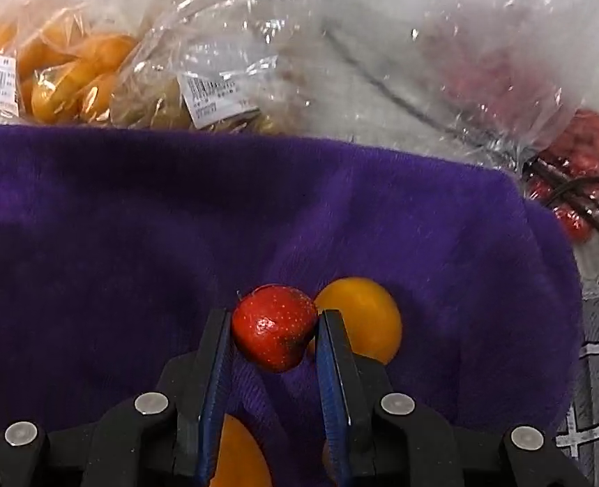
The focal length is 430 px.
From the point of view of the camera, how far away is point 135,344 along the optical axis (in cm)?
15.7

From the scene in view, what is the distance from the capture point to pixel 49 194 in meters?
0.190

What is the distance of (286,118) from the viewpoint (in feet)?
0.653

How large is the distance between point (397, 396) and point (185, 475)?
43 mm

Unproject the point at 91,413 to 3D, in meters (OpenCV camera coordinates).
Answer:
(-0.077, 0.066, 0.141)

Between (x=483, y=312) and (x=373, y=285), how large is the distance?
5.0cm

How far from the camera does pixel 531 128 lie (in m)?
0.177

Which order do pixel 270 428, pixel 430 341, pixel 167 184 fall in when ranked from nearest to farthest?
pixel 270 428
pixel 430 341
pixel 167 184

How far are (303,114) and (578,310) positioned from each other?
15.3 cm

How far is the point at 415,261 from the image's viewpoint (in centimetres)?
17.3

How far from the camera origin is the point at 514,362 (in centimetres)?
13.8

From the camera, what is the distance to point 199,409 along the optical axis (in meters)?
0.076

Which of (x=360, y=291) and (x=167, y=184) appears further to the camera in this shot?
(x=167, y=184)

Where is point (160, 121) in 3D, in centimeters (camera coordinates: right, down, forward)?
(-7.1, -6.2, 20.5)

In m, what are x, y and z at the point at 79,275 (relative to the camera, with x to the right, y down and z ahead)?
(-0.097, 0.016, 0.172)

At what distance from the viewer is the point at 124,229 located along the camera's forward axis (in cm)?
18.4

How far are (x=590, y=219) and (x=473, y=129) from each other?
3.22 inches

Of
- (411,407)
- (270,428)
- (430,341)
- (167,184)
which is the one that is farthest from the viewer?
(167,184)

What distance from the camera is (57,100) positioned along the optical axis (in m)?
0.211

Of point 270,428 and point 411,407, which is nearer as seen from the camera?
point 411,407

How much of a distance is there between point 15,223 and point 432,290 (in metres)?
0.203

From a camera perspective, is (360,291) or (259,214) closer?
(360,291)

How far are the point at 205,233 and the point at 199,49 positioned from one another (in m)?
0.087
